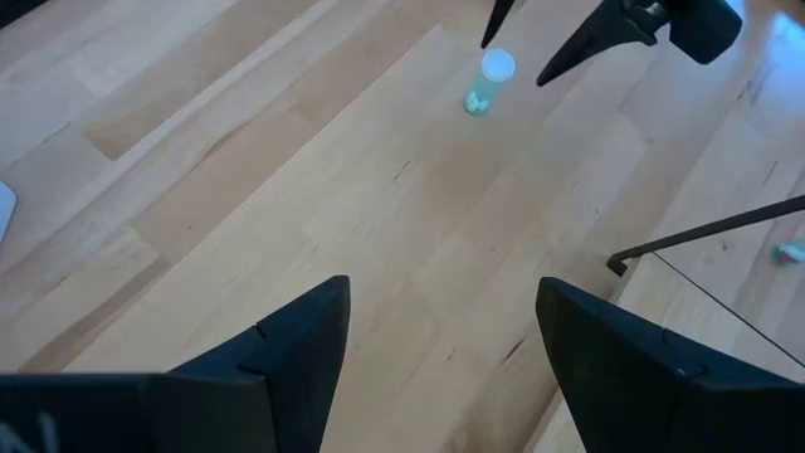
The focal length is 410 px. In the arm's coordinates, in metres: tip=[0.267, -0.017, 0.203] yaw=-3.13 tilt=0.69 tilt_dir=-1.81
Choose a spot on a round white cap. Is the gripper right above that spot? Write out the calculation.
Round white cap: pixel (498, 67)
Spot straight below the gripper: (363, 341)
Offset right in the picture ≈ 0.092 m
Offset up in the picture ≈ 0.205 m
Picture right, in the arm's axes = (cos(yaw), sin(yaw)) = (cos(-3.13), sin(-3.13)) = (-1.000, -0.012)
Picture up, in the arm's axes = (-sin(yaw), cos(yaw)) = (0.012, -1.000)
Move = offset right × picture right + offset up × picture up = 0.092 × (-1.000, -0.012) + 0.205 × (0.012, -1.000) = (-0.090, -0.206) m
Goal = tip + move = (0.267, -0.017) + (-0.090, -0.206) = (0.177, -0.223) m
Distance to move = √((-0.090)² + (-0.206)²) = 0.225 m
Lined up (within 0.02 m)? 0.225 ≥ 0.02, so no
